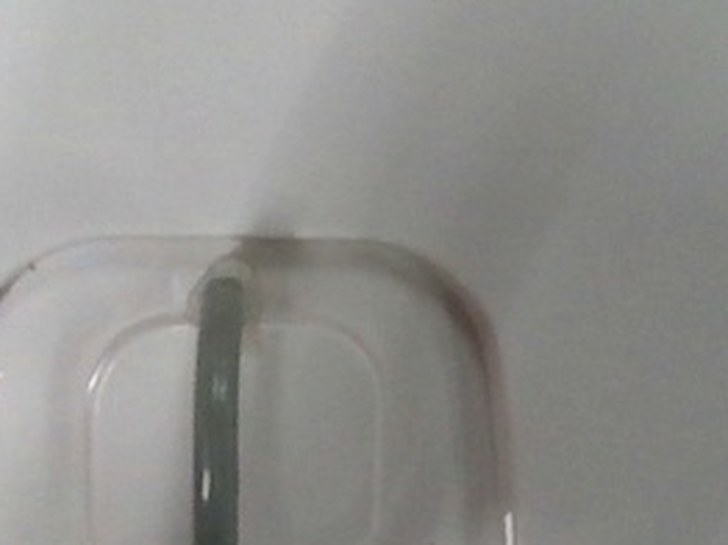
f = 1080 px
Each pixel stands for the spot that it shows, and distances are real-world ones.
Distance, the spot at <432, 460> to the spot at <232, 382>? 1.8 in
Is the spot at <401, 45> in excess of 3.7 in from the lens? yep
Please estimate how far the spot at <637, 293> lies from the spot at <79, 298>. 3.8 in
